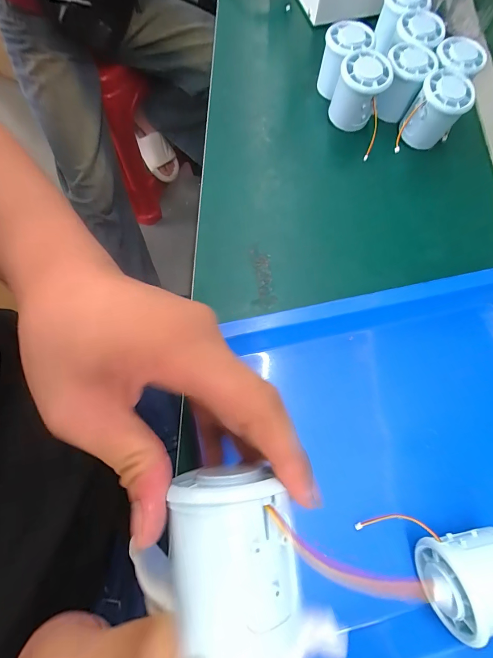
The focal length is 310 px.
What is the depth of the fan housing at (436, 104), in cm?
36.2
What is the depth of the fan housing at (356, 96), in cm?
36.7
